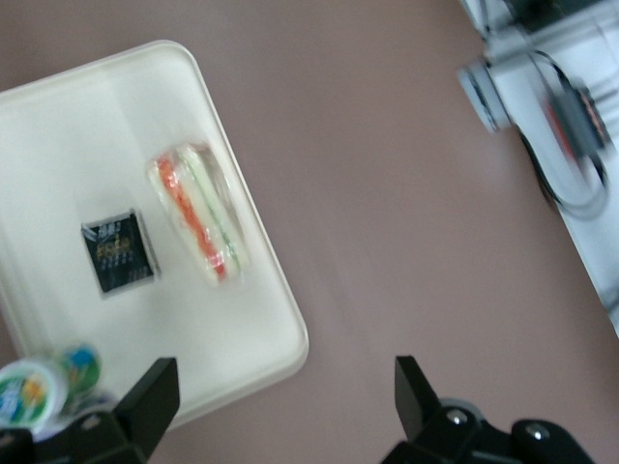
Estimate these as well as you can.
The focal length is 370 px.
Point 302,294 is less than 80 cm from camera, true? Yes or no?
Yes.
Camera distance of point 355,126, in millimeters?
433
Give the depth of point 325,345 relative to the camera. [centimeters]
40.8
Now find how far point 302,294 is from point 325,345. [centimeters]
6.2
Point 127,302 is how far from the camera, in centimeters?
39.0
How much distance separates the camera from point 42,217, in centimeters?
38.8
